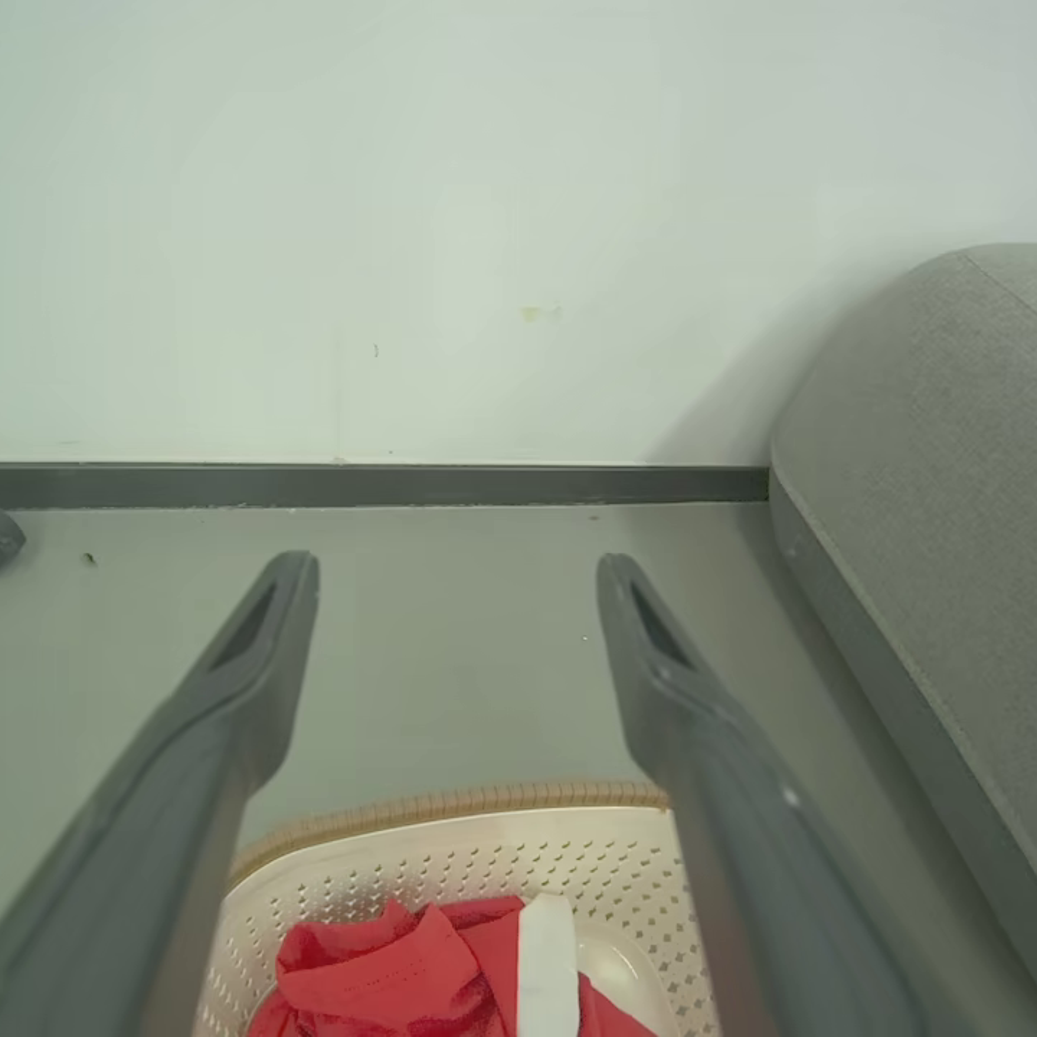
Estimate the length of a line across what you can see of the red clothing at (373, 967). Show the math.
True size ≈ 12.1 cm
Edge pixels: (277, 967), (517, 967)
Apparent size = 517 − 277 = 240 px
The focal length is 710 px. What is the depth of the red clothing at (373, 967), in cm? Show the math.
Depth = focal length × true size / apparent size = 710 × 12.1 / 240 = 35.8 cm
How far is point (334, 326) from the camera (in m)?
0.519
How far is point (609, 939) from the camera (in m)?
0.425
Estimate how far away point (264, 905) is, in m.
0.317
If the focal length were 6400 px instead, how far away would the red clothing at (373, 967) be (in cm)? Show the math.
Depth = focal length × true size / apparent size = 6400 × 12.1 / 240 = 322.7 cm
